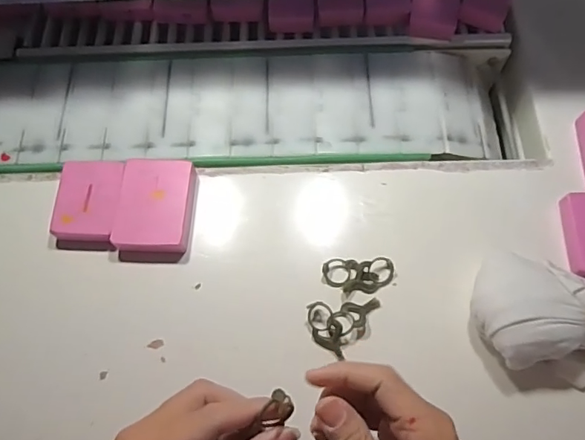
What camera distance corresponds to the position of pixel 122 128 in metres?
0.438

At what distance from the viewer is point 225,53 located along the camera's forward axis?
0.476m

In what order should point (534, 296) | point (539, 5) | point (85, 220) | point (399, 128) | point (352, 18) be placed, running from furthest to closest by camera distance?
point (539, 5) → point (352, 18) → point (399, 128) → point (85, 220) → point (534, 296)

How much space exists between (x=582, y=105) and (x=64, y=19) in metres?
0.516

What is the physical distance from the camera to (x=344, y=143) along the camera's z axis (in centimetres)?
43.0

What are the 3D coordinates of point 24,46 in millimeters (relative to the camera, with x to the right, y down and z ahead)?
(-272, -176, 488)

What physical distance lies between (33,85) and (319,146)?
278mm

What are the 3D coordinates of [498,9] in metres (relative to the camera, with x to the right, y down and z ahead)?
(0.203, -0.207, 0.473)

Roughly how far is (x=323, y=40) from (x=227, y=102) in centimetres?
12.0

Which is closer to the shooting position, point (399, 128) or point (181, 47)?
point (399, 128)

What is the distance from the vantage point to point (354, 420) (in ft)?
0.877

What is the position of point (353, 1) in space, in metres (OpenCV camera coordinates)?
(0.060, -0.214, 0.472)

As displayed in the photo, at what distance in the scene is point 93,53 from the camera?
18.54 inches

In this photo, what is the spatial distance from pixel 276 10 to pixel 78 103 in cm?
21.1

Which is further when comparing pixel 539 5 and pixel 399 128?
pixel 539 5

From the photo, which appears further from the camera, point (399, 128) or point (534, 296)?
point (399, 128)

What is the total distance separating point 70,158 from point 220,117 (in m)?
0.139

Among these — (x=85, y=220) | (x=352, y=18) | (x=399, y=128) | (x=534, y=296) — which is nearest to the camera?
(x=534, y=296)

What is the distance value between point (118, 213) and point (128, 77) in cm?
14.8

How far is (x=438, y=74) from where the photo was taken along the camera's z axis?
0.459 m

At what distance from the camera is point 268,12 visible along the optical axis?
476mm

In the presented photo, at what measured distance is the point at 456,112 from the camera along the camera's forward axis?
0.443 metres

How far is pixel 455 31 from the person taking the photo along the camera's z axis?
1.568 ft
